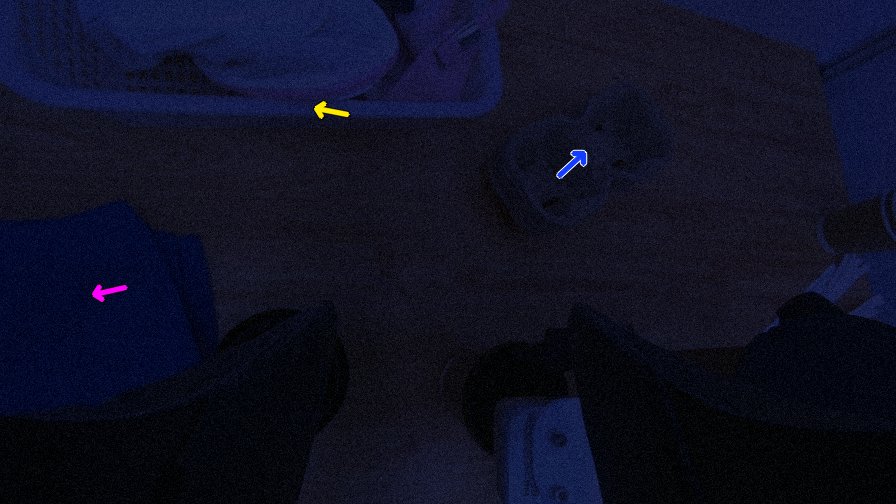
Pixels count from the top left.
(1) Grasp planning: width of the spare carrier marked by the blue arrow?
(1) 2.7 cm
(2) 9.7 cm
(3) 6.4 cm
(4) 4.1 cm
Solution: (2) 9.7 cm
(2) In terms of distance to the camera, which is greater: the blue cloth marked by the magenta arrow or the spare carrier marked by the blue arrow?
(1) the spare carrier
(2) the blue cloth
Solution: (1) the spare carrier
